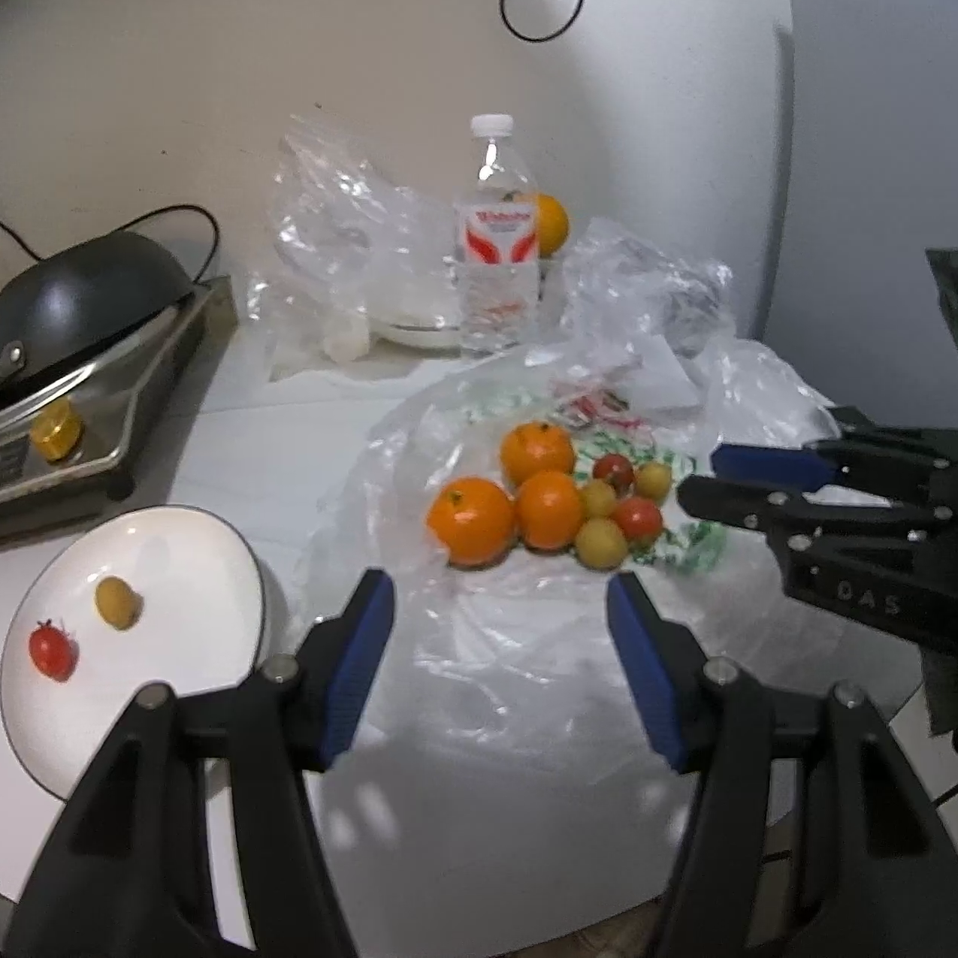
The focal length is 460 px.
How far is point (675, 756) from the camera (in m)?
0.06
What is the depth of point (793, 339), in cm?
57.8
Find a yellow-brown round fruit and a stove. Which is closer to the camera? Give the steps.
Yellow-brown round fruit: at (602, 549), depth: about 21.8 cm
Stove: at (122, 389), depth: about 24.3 cm
Comparison: 21.8 < 24.3
Closer to the camera: yellow-brown round fruit
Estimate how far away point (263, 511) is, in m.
0.27
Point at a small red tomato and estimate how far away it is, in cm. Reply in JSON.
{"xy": [636, 515], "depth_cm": 23.3}
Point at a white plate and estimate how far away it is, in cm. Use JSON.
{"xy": [197, 633], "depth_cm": 18.1}
